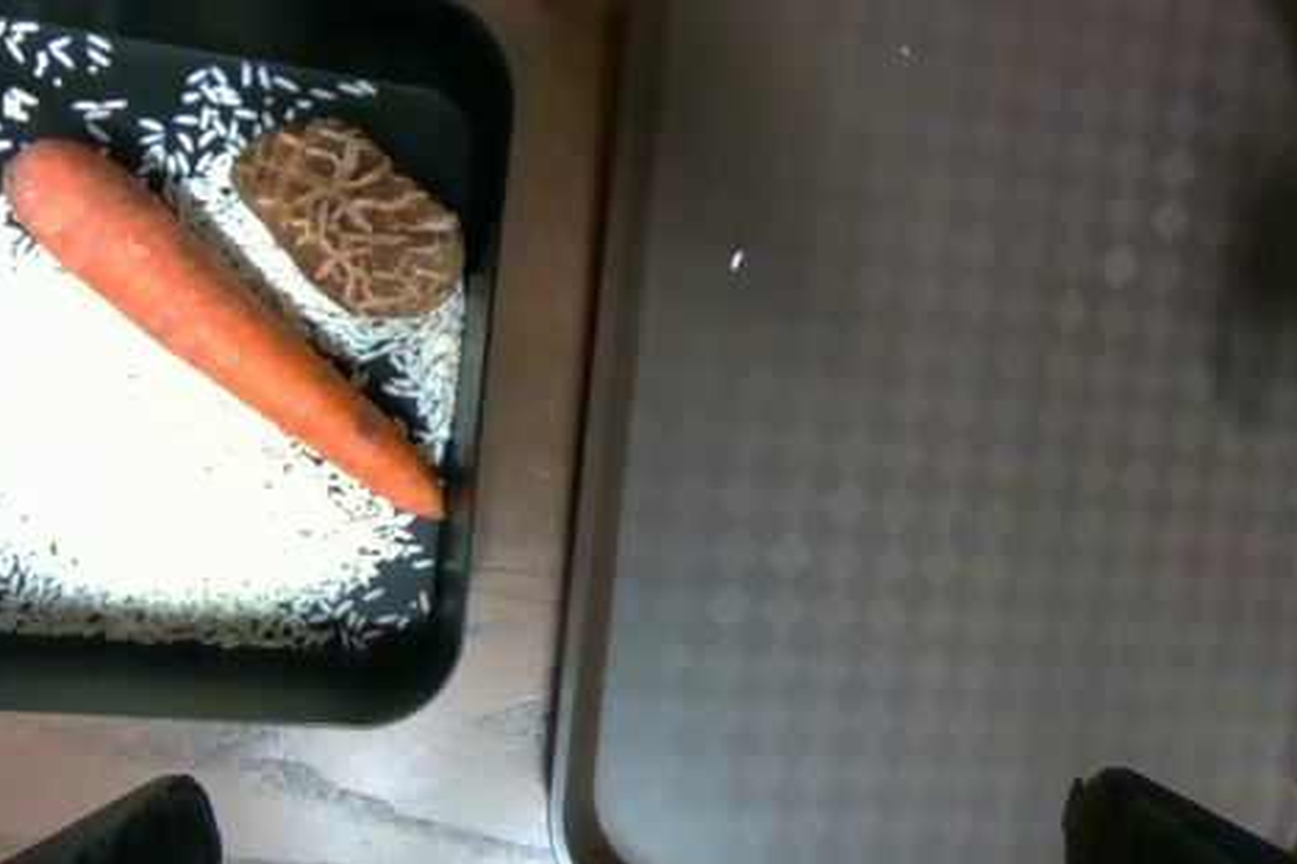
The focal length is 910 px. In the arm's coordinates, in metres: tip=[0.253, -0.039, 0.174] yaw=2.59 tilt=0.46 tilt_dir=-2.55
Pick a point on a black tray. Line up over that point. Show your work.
Black tray: at (420, 45)
Where the gripper would land: (520, 586)
Gap right in the picture ≈ -0.029 m
Gap up in the picture ≈ 0.151 m
Picture right, in the arm's axes = (cos(yaw), sin(yaw)) = (cos(2.59), sin(2.59)) = (-0.852, 0.524)
Picture up, in the arm's axes = (-sin(yaw), cos(yaw)) = (-0.524, -0.852)
Move = gap right × picture right + gap up × picture up = -0.029 × (-0.852, 0.524) + 0.151 × (-0.524, -0.852) = (-0.054, -0.144) m
Target = tip + move = (0.253, -0.039) + (-0.054, -0.144) = (0.199, -0.183) m
Length of the move = √((-0.054)² + (-0.144)²) = 0.154 m
Already lined up (within 0.02 m)? 0.154 ≥ 0.02, so no
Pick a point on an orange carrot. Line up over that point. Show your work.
Orange carrot: at (104, 226)
Where the gripper would land: (520, 586)
Gap right in the picture ≈ -0.104 m
Gap up in the picture ≈ 0.095 m
Picture right, in the arm's axes = (cos(yaw), sin(yaw)) = (cos(2.59), sin(2.59)) = (-0.852, 0.524)
Picture up, in the arm's axes = (-sin(yaw), cos(yaw)) = (-0.524, -0.852)
Move = gap right × picture right + gap up × picture up = -0.104 × (-0.852, 0.524) + 0.095 × (-0.524, -0.852) = (0.039, -0.135) m
Target = tip + move = (0.253, -0.039) + (0.039, -0.135) = (0.292, -0.174) m
Length of the move = √(0.039² + (-0.135)²) = 0.141 m
Already lined up (within 0.02 m)? 0.141 ≥ 0.02, so no
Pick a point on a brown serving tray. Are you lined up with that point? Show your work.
Brown serving tray: at (1001, 220)
Where the gripper would land: (520, 586)
Gap right in the picture ≈ 0.155 m
Gap up in the picture ≈ 0.118 m
Picture right, in the arm's axes = (cos(yaw), sin(yaw)) = (cos(2.59), sin(2.59)) = (-0.852, 0.524)
Picture up, in the arm's axes = (-sin(yaw), cos(yaw)) = (-0.524, -0.852)
Move = gap right × picture right + gap up × picture up = 0.155 × (-0.852, 0.524) + 0.118 × (-0.524, -0.852) = (-0.194, -0.019) m
Target = tip + move = (0.253, -0.039) + (-0.194, -0.019) = (0.059, -0.058) m
Length of the move = √((-0.194)² + (-0.019)²) = 0.195 m
Lined up (within 0.02 m)? 0.195 ≥ 0.02, so no
